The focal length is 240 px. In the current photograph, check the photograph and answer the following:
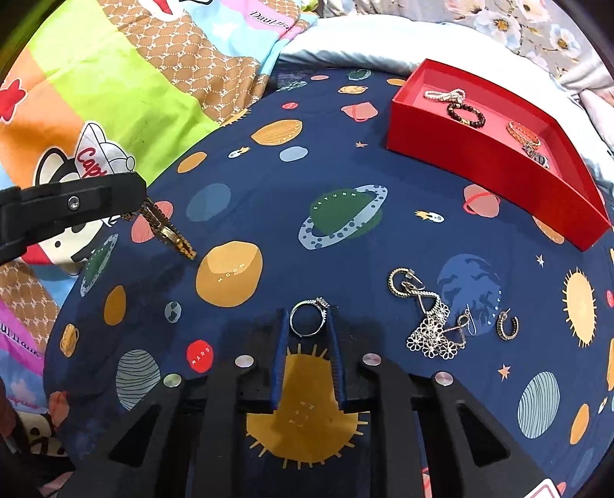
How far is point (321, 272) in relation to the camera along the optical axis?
0.14 m

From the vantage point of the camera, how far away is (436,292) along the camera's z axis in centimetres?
12.4

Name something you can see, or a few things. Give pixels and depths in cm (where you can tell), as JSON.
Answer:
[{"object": "red tray", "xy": [480, 169], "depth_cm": 14.5}, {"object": "dark bead bracelet", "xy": [466, 113]}, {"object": "silver stone ring", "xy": [309, 320]}, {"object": "silver flower chain", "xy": [434, 333]}, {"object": "orange bracelet", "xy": [524, 134]}, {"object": "pearl bracelet", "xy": [445, 95]}]

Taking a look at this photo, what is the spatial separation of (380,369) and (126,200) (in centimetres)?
12.3

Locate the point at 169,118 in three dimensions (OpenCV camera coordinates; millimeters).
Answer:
(-194, -195, 248)

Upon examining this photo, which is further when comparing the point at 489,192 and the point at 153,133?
the point at 153,133

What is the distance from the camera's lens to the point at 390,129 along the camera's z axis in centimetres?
16.7

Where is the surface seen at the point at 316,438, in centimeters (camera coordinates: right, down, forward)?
(0.4, 9.1, 9.5)

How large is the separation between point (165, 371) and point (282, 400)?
3.01 inches

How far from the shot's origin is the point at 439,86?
0.837 feet

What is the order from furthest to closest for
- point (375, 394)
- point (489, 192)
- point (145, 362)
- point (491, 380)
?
point (489, 192)
point (145, 362)
point (491, 380)
point (375, 394)

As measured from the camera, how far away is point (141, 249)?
0.17 metres

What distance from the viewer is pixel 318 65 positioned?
33.4 centimetres

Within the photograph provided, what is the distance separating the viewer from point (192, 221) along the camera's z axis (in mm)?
171

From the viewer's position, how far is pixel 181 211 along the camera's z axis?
0.587ft

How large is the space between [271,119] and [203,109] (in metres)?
0.14

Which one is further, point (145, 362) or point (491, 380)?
point (145, 362)

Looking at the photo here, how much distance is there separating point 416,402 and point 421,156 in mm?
182
